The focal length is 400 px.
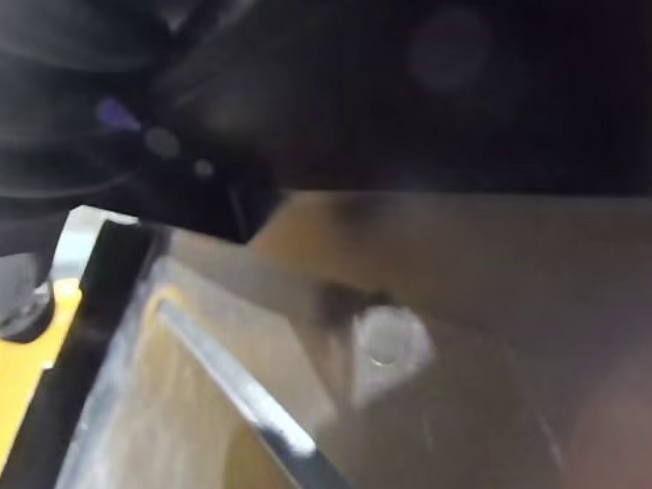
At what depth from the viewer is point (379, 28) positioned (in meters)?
0.04

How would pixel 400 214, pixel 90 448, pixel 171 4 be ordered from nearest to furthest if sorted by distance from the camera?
1. pixel 171 4
2. pixel 400 214
3. pixel 90 448

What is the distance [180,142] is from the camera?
72 mm

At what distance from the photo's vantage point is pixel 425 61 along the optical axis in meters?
0.07

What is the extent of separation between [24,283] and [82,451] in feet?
0.16

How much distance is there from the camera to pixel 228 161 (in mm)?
78

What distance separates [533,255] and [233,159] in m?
0.05

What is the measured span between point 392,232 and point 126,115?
0.05 meters

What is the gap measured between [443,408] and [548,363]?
16mm

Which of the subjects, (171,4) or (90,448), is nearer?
(171,4)

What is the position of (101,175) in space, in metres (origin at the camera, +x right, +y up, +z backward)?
(-0.038, 0.012, -0.065)

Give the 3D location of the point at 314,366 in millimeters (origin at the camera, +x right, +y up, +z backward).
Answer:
(-2, -21, -69)

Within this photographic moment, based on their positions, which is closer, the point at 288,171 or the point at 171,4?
the point at 171,4

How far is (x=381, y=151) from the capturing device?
6.3 cm

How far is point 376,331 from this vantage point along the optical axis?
64 mm

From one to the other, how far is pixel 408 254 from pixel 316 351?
0.92 inches

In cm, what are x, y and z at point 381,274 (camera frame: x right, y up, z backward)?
(0.9, -0.5, -6.7)

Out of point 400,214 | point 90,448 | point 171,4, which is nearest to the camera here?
point 171,4

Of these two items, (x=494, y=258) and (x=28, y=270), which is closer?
(x=494, y=258)

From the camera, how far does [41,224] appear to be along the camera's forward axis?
6.7 cm

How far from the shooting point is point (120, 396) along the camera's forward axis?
10.1 cm

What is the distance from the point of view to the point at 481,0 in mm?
63

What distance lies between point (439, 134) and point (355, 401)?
42 mm
